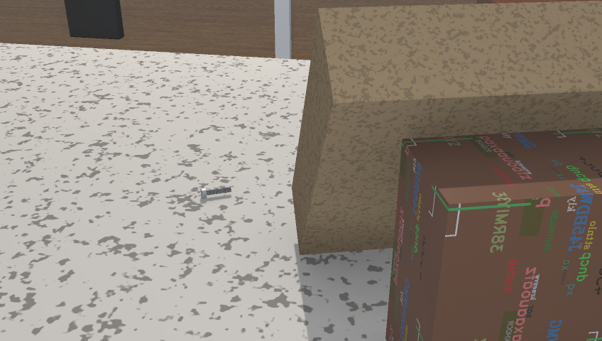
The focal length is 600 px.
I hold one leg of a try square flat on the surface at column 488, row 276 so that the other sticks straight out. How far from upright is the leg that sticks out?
90°
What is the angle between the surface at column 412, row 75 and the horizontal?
35°
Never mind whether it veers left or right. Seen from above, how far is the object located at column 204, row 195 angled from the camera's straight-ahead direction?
72°
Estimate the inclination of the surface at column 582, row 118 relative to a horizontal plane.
55°
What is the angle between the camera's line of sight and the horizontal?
27°
